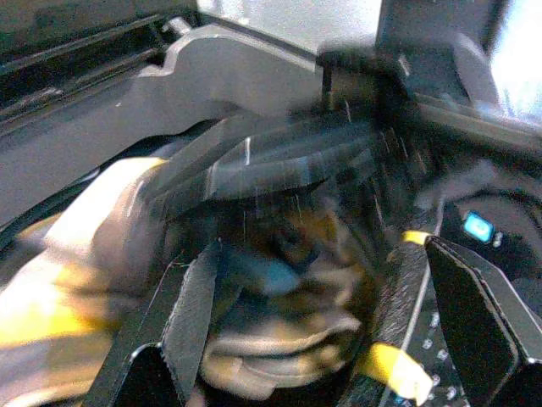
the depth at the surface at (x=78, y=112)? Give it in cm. roughly 27.9 cm
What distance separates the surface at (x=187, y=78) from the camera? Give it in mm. roughly 338 mm
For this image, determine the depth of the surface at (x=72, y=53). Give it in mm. roughly 269 mm
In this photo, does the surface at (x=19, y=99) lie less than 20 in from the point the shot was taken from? yes
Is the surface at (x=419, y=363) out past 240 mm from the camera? no
